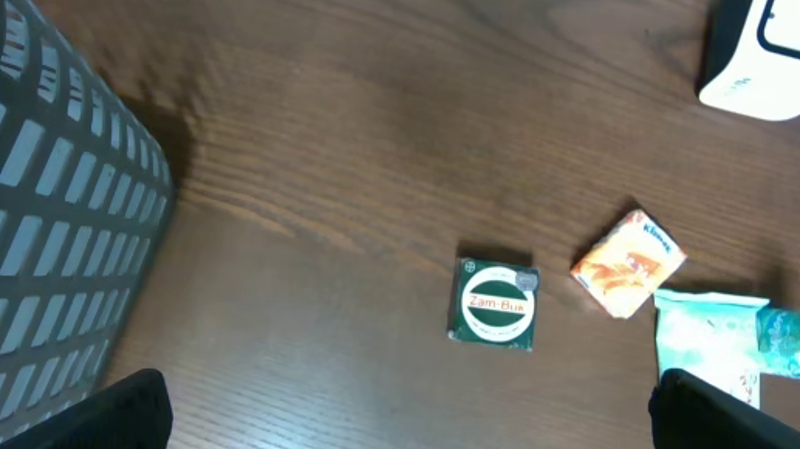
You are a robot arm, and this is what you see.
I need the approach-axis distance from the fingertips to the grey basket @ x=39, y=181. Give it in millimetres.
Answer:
126 mm
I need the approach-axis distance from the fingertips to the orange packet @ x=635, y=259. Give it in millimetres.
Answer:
266 mm
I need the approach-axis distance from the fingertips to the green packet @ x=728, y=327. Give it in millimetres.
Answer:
240 mm
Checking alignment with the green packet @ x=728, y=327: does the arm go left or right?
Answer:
Right
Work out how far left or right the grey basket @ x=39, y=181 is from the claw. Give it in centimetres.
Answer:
Left by 15.5 cm
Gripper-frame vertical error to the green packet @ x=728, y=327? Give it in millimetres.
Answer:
Down by 172 mm
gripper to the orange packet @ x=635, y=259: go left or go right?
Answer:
Right
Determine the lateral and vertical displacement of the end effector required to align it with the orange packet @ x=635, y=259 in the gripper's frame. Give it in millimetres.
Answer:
Right by 179 mm, then down by 126 mm
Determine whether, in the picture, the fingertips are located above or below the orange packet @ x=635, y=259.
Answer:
Below
